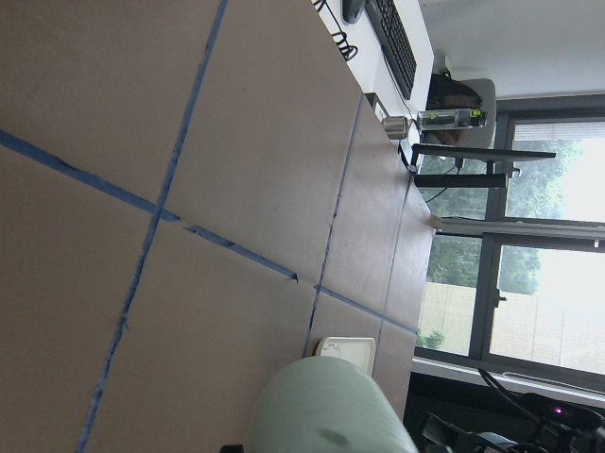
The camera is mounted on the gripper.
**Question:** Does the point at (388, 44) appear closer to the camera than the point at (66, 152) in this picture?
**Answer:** No

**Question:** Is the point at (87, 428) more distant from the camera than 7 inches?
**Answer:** Yes

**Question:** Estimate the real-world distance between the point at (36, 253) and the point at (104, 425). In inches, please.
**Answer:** Roughly 7.4 inches in a straight line.

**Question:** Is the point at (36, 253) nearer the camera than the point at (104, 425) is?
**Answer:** Yes

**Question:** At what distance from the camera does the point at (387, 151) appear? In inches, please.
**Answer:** 42.1 inches or so.

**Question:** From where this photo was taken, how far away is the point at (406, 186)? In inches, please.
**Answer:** Close to 48.1 inches.

